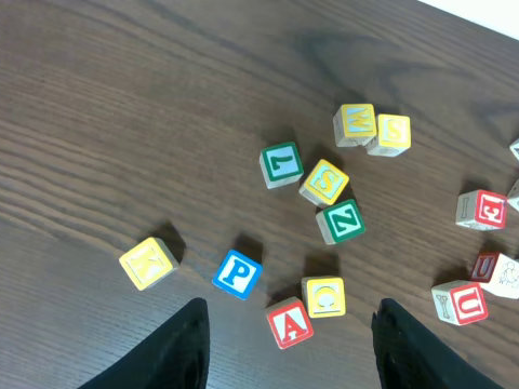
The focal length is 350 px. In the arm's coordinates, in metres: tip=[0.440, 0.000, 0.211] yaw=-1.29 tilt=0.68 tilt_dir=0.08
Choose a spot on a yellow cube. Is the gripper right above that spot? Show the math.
Yellow cube: pixel (323, 185)
Where the gripper would land: (250, 285)
Offset right in the picture ≈ 0.059 m
Offset up in the picture ≈ 0.082 m
Picture right, in the arm's axes = (cos(yaw), sin(yaw)) = (cos(-1.29), sin(-1.29)) = (0.277, -0.961)
Picture up, in the arm's axes = (-sin(yaw), cos(yaw)) = (0.961, 0.277)
Move = offset right * picture right + offset up * picture up = 0.059 * (0.277, -0.961) + 0.082 * (0.961, 0.277) = (0.095, -0.034) m
Goal = tip + move = (0.440, 0.000) + (0.095, -0.034) = (0.535, -0.034) m
Length of the move = sqrt(0.095^2 + (-0.034)^2) = 0.101 m
Lined up (within 0.02 m)? 0.101 >= 0.02, so no
